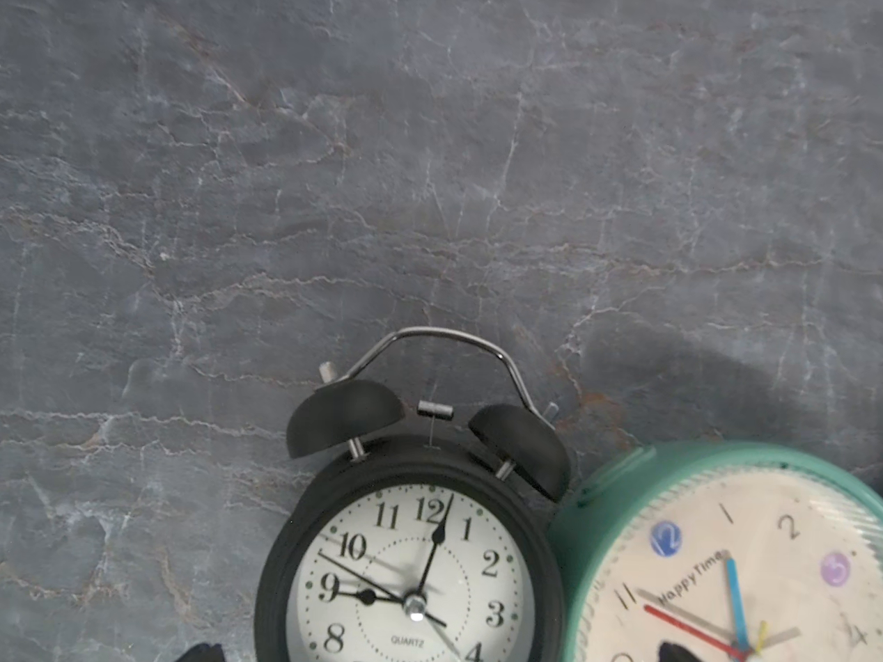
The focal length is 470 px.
Operator: From the camera's view, which of the two is not the rightmost: the black alarm clock at (413,603) or the green clock at (787,588)?
(A) the green clock (B) the black alarm clock
Robot: (B)
Operator: Asked which side of the green clock at (787,588) the black alarm clock at (413,603) is on, which answer would be a lie, right or left?
(A) right (B) left
Robot: (A)
